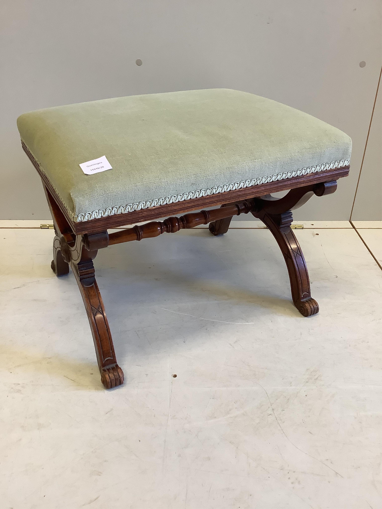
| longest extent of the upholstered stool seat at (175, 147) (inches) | 20.2 |
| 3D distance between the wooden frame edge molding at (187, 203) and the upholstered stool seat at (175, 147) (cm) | 9.0 |
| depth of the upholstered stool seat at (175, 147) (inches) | 43.5 |
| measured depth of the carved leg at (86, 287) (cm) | 124.4 |
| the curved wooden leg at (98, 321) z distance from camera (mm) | 1226 |
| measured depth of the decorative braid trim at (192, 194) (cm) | 110.5 |
